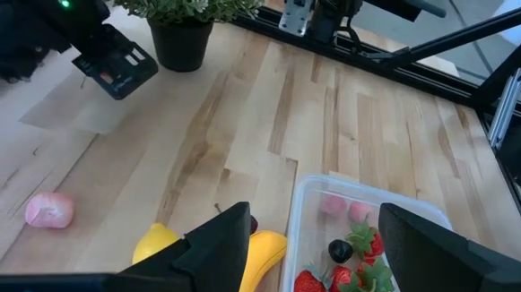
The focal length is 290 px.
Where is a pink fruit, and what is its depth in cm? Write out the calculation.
Position in the image: (50, 205)
Opposite edges: (49, 193), (49, 227)
Size in pixels = 227 - 193 = 34 px
Actual size ≈ 2.9 cm
Distance from the camera = focal length · actual size / size in pixels = 290 · 2.9 / 34 = 24.7 cm
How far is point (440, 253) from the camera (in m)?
0.07
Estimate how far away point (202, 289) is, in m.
0.06
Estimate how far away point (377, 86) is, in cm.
55.5
